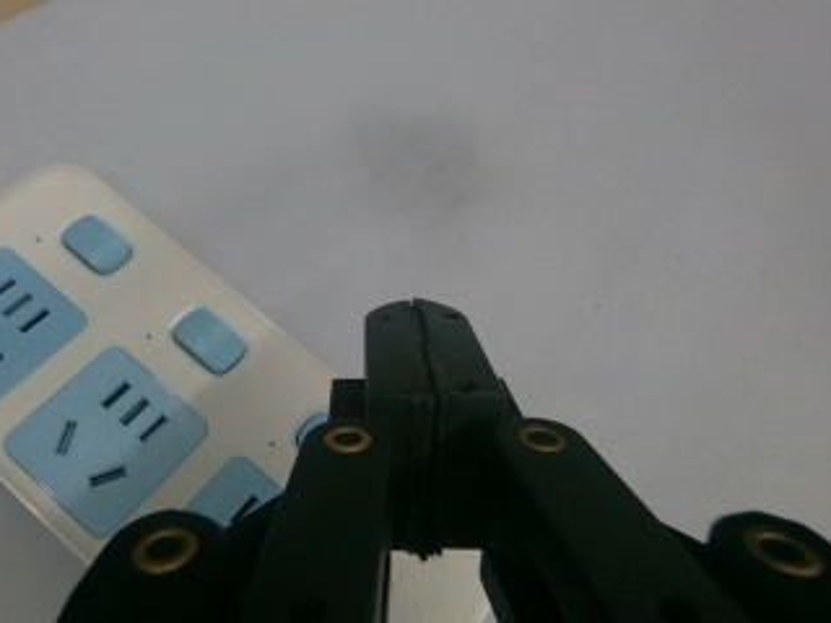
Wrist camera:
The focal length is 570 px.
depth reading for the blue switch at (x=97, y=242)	6.0 inches.
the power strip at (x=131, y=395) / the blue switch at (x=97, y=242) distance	1.8 inches.
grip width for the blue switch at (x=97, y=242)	0.5 inches.
